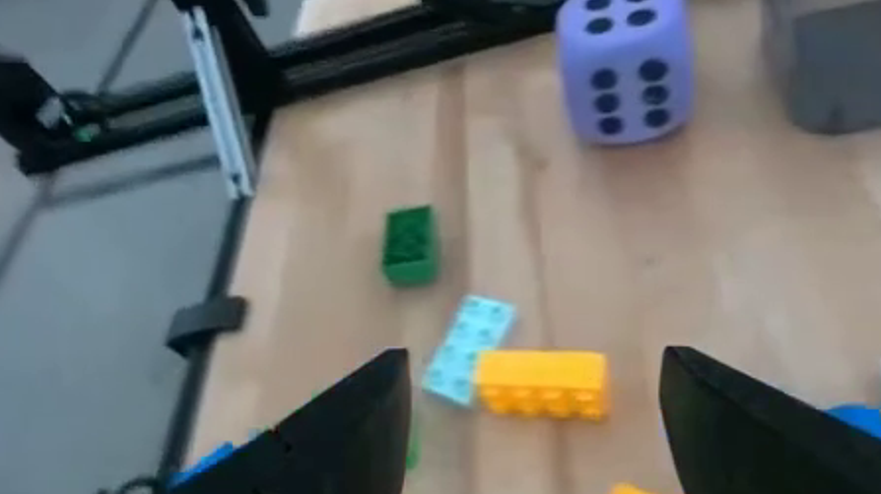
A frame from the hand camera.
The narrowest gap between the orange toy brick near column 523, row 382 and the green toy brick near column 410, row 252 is 8.6 cm.
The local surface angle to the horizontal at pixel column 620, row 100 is 88°.
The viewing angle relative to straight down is 43°.
